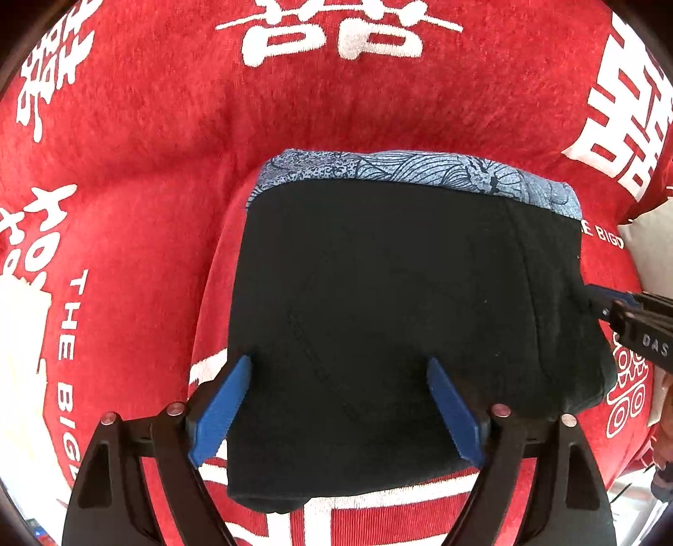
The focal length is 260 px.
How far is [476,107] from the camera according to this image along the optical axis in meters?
0.164

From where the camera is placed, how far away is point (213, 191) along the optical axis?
0.775 ft

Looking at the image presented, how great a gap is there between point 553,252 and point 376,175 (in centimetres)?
13.2

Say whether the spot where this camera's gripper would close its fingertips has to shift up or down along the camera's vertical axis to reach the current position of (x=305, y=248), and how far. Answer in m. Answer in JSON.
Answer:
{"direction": "up", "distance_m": 0.053}

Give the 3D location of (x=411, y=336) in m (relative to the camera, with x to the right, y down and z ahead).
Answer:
(0.033, 0.023, 0.115)

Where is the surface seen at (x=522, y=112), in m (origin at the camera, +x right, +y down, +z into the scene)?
(0.173, -0.164, 0.155)

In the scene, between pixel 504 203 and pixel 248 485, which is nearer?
pixel 248 485

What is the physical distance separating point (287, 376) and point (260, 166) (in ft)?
0.718

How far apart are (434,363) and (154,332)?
0.213m

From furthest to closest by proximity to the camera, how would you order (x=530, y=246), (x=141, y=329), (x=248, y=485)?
(x=141, y=329) > (x=530, y=246) > (x=248, y=485)

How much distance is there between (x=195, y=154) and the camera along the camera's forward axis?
21.1 centimetres

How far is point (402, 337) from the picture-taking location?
11.5 centimetres

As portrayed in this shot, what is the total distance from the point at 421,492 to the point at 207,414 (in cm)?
15.7

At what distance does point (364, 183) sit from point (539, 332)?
135 millimetres

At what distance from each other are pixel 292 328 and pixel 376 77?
0.192 metres

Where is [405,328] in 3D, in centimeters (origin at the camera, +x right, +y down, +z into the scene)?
(3.1, 2.0, 11.7)

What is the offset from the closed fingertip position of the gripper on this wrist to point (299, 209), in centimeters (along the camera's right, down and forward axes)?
(-2.1, -7.6, 0.4)

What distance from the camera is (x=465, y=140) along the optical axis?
0.675 ft

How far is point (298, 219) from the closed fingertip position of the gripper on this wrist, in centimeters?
7.3

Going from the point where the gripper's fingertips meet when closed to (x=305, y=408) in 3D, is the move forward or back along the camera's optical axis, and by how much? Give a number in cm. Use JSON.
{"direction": "back", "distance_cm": 2.6}

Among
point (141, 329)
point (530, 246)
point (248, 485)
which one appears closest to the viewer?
point (248, 485)

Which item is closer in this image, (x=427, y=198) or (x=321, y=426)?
(x=321, y=426)

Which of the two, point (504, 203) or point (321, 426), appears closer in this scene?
point (321, 426)

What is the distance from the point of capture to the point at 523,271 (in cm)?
12.7

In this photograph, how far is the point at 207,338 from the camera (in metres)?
0.190

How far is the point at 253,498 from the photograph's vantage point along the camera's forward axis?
0.088 m

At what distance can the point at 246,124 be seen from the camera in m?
0.188
